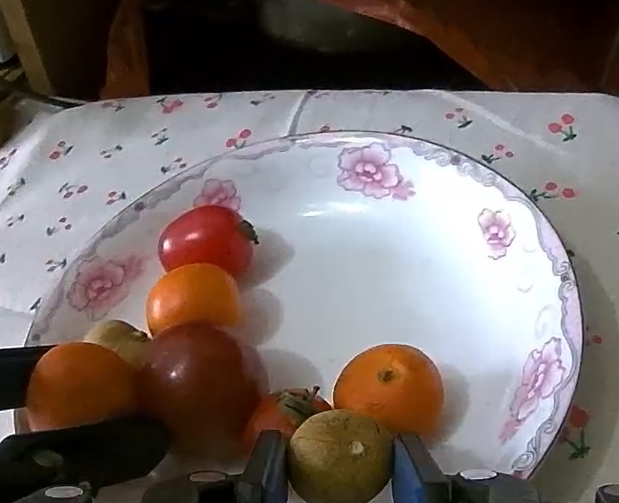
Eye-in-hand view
the point at (498, 76) distance from viewpoint: 35.0 centimetres
distance from the point at (534, 335) to the point at (528, 356): 0.7 centimetres
depth to the point at (534, 335): 18.7 centimetres
camera-to-point at (551, 132) distance: 28.4 centimetres
front-most of the point at (165, 143), the point at (316, 289): the point at (316, 289)
